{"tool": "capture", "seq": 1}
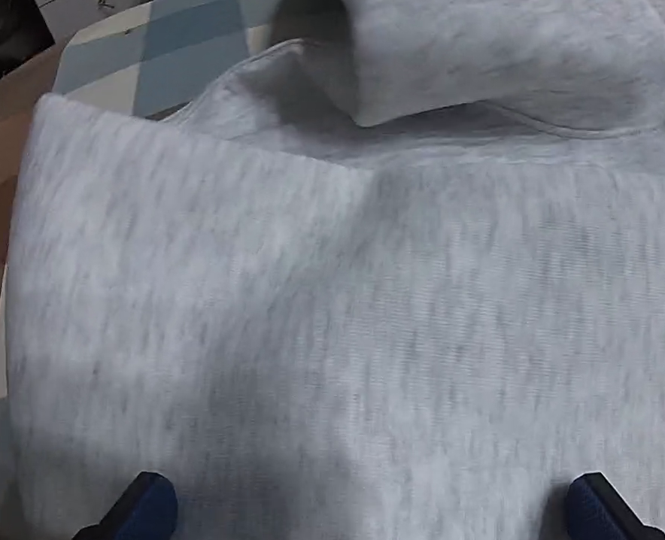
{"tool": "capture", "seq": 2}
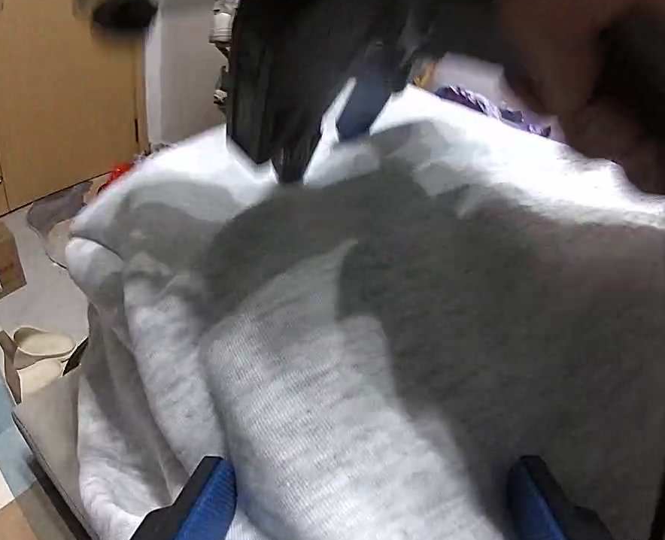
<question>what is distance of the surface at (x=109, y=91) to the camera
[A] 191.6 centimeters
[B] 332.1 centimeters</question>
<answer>[A] 191.6 centimeters</answer>
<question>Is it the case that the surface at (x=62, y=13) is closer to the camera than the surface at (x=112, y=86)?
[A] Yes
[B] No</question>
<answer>[A] Yes</answer>
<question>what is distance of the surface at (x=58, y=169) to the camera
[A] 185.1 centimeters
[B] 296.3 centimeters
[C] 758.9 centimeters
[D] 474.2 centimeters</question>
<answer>[A] 185.1 centimeters</answer>
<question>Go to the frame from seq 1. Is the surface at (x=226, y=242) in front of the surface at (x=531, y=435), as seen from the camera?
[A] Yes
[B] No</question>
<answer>[B] No</answer>
